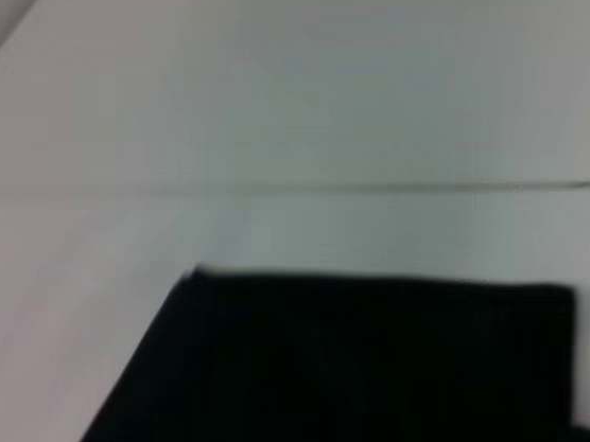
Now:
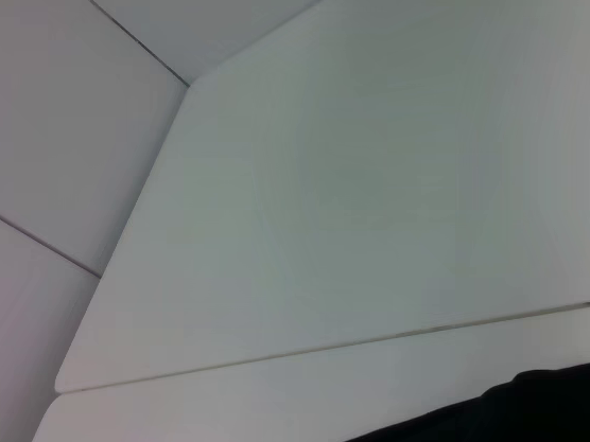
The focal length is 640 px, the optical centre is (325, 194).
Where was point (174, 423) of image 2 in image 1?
[40, 221]
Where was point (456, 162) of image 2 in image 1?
[454, 1]
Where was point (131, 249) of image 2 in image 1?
[24, 27]
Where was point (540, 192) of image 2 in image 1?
[552, 49]
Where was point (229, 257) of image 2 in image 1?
[147, 56]
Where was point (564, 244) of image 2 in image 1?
[569, 109]
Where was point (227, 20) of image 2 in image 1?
out of view
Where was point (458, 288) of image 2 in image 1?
[427, 136]
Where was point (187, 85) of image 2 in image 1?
out of view
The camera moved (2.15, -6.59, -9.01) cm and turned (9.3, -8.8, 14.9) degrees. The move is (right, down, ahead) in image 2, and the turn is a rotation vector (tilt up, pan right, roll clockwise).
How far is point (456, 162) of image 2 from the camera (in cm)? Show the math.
Same point in image 1: (454, 1)
Lens distortion: small
Without the rotation = (454, 1) rotated by (-9.3, 8.8, -14.9) degrees = (511, 65)
Shift in y = 65 - 162 = -97 px
Pixels from centre = 65 - 194 = -129 px
Depth = (focal length * move down - pixels from centre * move ahead) / shift = (640 * (-6.59) - (-129) * (-9.01)) / (-97) = (-4217.6 - 1162.29) / (-97) = -5379.89 / (-97) = 55.5 cm
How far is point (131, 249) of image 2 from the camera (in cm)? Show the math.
Same point in image 1: (24, 27)
Lens distortion: small
Without the rotation = (24, 27) rotated by (-9.3, 8.8, -14.9) degrees = (124, 204)
Shift in y = 204 - 249 = -45 px
Pixels from centre = 204 - 194 = 10 px
Depth = (focal length * move down - pixels from centre * move ahead) / shift = (640 * (-6.59) - 10 * (-9.01)) / (-45) = (-4217.6 - (-90.1)) / (-45) = -4127.5 / (-45) = 91.7 cm
